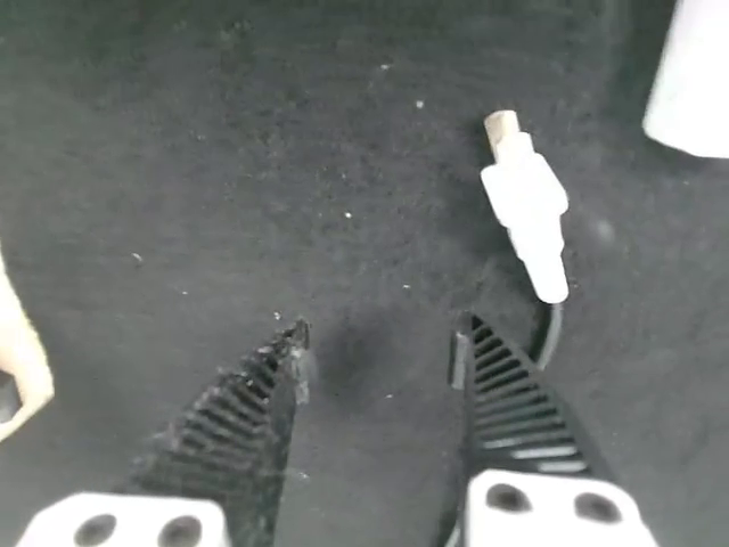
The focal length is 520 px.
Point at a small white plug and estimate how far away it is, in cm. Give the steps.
Location: (524, 199)
Opposite edges: (499, 222), (563, 189)
Apparent span = √((563 − 499)² + (222 − 189)²) = 72 px
Real span ≈ 1.6 cm
Depth = focal length × real span / apparent span = 520 × 1.6 / 72 = 11.6 cm
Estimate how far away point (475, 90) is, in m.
0.123
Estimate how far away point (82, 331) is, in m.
0.151
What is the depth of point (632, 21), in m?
0.117
